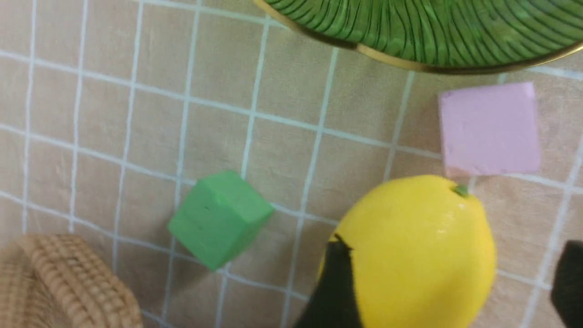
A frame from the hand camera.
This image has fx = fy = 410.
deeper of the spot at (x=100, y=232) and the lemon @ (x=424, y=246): spot at (x=100, y=232)
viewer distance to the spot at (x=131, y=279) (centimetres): 27
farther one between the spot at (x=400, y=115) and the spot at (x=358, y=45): spot at (x=400, y=115)
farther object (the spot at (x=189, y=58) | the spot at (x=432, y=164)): spot at (x=189, y=58)
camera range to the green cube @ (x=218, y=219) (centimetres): 20
